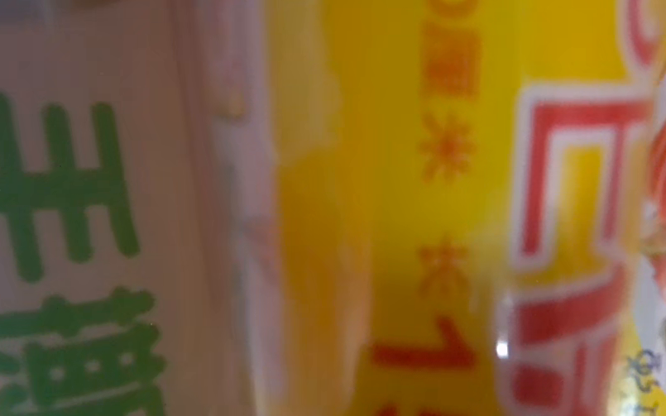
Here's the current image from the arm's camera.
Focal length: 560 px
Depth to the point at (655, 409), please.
About 90 millimetres.
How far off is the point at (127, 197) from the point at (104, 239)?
About 6 millimetres.
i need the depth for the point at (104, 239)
About 76 millimetres.
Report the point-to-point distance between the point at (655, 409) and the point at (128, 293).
About 88 millimetres.
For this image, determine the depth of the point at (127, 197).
About 77 millimetres.
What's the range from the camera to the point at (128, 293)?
About 78 millimetres.
